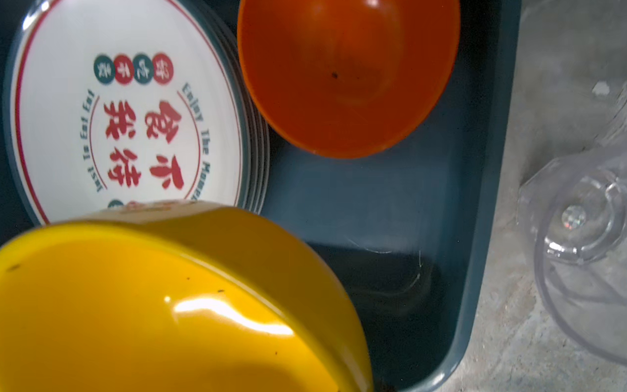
Please report the distance between the lens and the spot at column 390, row 229. (in inches) Just the number. -> 8.8
Please report the distance between the lens and the spot at column 557, row 289. (in inches) Just the number. -> 7.6
Please report the distance between the lens and the spot at column 337, row 152. (in inches) Just the number. -> 6.6
Please report the distance between the lens and the spot at column 396, row 259. (in inches) Just the number. -> 8.9
Please report the distance between the lens and the spot at column 385, row 206. (in inches) Just the number. -> 8.8
Please report the distance between the lens and the spot at column 234, row 79. (in inches) Just the number. -> 8.0
